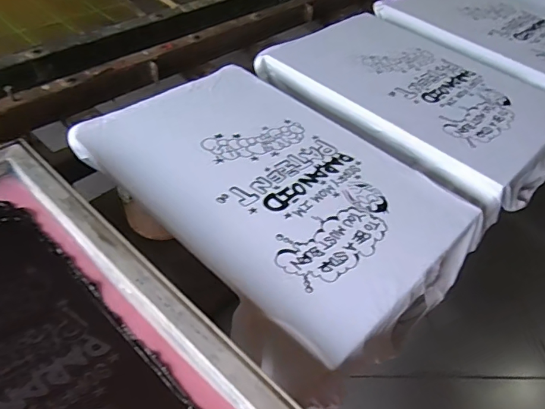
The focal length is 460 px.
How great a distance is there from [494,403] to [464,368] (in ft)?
0.457

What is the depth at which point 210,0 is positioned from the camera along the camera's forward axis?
115.7 centimetres

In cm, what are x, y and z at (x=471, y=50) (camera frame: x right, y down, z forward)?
(51.2, -39.5, 117.8)

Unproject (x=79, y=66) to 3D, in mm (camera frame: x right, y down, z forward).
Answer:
(-399, -285, 965)

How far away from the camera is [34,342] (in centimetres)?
51.8

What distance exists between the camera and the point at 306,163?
0.814m

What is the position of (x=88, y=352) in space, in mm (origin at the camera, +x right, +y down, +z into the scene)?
(-204, 164, 516)

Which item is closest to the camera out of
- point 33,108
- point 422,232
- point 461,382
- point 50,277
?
point 50,277

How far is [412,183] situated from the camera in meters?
0.793

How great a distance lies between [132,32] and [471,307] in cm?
138.9

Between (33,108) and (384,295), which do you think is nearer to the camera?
(384,295)

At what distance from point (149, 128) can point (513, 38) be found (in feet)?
3.401

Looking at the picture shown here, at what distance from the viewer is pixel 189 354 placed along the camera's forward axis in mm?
524

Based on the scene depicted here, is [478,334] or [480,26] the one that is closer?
[480,26]

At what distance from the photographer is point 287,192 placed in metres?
0.756

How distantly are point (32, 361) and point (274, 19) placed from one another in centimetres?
91.8

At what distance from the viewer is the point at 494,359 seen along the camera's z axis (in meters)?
1.599

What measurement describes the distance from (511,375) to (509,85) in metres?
1.037

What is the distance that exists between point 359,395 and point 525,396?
545 mm

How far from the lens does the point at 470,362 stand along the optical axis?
1.612 metres

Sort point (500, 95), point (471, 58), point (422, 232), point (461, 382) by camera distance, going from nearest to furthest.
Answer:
point (422, 232) → point (500, 95) → point (471, 58) → point (461, 382)

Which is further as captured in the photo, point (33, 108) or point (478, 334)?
point (478, 334)

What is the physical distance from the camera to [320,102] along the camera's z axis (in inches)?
40.45
